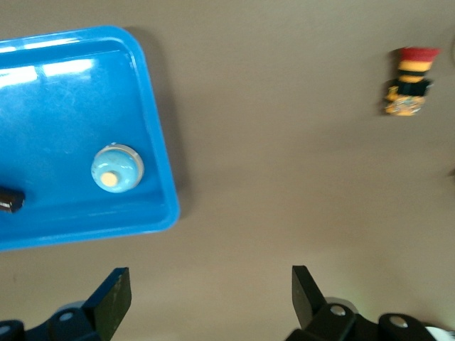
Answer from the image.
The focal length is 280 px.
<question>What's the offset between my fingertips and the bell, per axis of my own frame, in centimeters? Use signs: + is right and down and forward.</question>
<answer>-12.8, -4.2, +18.7</answer>
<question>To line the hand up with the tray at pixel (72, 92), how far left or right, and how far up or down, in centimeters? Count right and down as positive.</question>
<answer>-18.4, -13.7</answer>
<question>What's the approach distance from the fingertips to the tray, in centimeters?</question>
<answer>19.7</answer>
